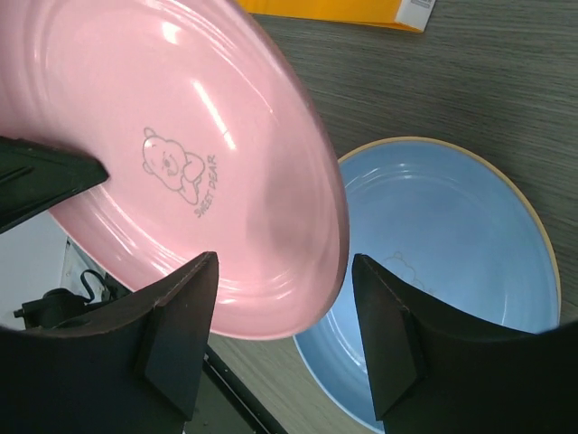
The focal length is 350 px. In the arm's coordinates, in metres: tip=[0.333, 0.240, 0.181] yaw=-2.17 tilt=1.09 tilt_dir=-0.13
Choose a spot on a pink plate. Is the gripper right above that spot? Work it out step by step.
Pink plate: at (177, 92)
Going straight down, the gripper lands at: (300, 257)
Gap right in the picture ~ -0.031 m
Gap up in the picture ~ 0.068 m
Picture right, in the arm's axes = (cos(yaw), sin(yaw)) = (cos(-2.17), sin(-2.17)) = (-0.564, -0.826)
Picture up, in the arm's axes = (-sin(yaw), cos(yaw)) = (0.826, -0.564)
Move = gap right * picture right + gap up * picture up = -0.031 * (-0.564, -0.826) + 0.068 * (0.826, -0.564) = (0.074, -0.013) m
New position = tip + move = (0.333, 0.240) + (0.074, -0.013) = (0.407, 0.227) m
Length of the move = sqrt(0.074**2 + (-0.013)**2) = 0.075 m
Lined up (within 0.02 m)? 0.075 >= 0.02, so no
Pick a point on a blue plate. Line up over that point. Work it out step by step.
Blue plate: at (436, 214)
Going straight down, the gripper lands at: (300, 257)
Gap right in the picture ~ 0.017 m
Gap up in the picture ~ 0.023 m
Picture right, in the arm's axes = (cos(yaw), sin(yaw)) = (cos(-2.17), sin(-2.17)) = (-0.564, -0.826)
Picture up, in the arm's axes = (-sin(yaw), cos(yaw)) = (0.826, -0.564)
Move = gap right * picture right + gap up * picture up = 0.017 * (-0.564, -0.826) + 0.023 * (0.826, -0.564) = (0.009, -0.027) m
New position = tip + move = (0.333, 0.240) + (0.009, -0.027) = (0.342, 0.213) m
Length of the move = sqrt(0.009**2 + (-0.027)**2) = 0.028 m
Lined up to begin with (within 0.02 m)? 0.028 >= 0.02, so no
